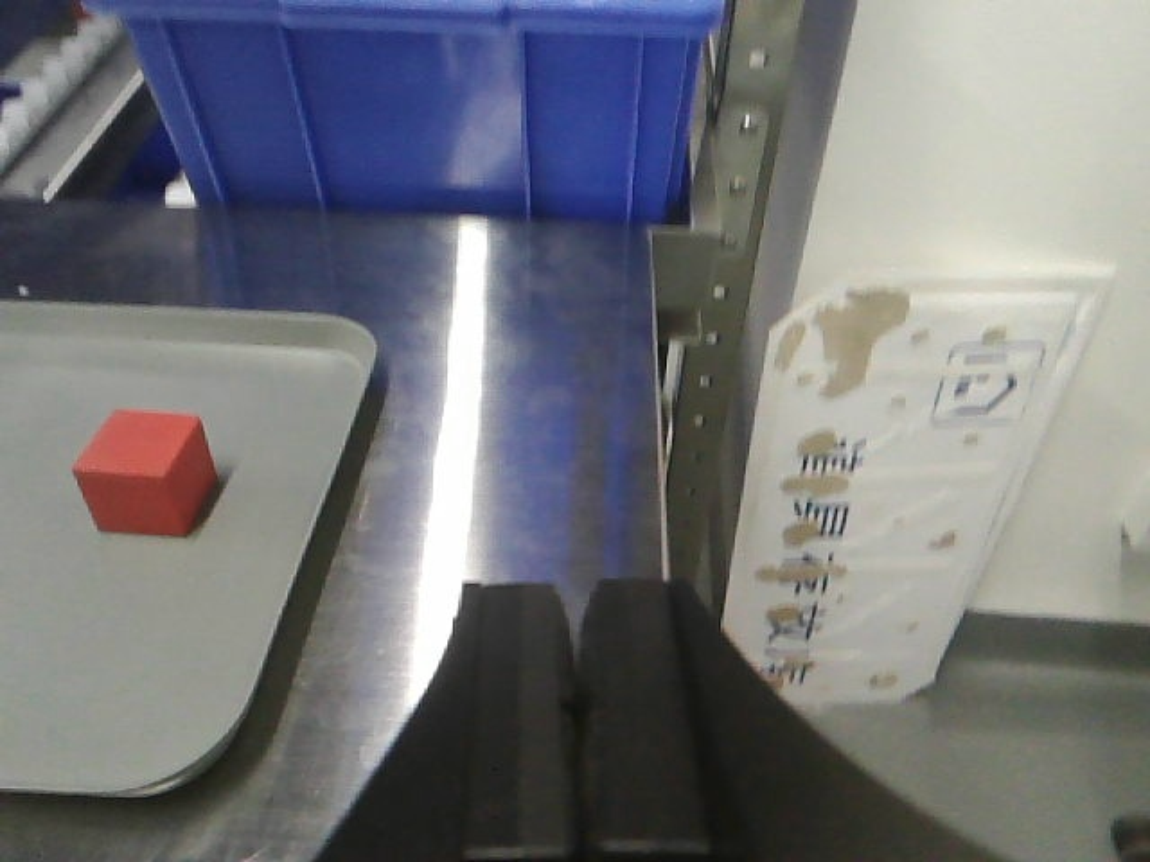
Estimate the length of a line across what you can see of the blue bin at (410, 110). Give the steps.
Real span: about 31.9 cm
Opposite edges: (162, 110), (690, 110)
Apparent span = 690 - 162 = 528 px
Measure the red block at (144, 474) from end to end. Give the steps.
Real span: about 4.7 cm
Opposite edges: (141, 532), (148, 411)
Apparent span = sqrt((148 - 141)^2 + (532 - 411)^2) = 121 px
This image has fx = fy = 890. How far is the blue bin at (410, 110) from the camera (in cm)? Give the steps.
Depth = focal length * real span / apparent span = 890 * 31.9 / 528 = 53.8 cm
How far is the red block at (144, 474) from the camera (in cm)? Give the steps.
Depth = focal length * real span / apparent span = 890 * 4.7 / 121 = 34.6 cm
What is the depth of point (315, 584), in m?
0.341
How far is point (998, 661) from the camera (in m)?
1.226
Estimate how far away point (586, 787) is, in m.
0.078
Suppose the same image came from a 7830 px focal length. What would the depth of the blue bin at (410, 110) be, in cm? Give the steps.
Depth = focal length * real span / apparent span = 7830 * 31.9 / 528 = 473.1 cm
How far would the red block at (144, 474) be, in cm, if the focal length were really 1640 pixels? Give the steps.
Depth = focal length * real span / apparent span = 1640 * 4.7 / 121 = 63.7 cm
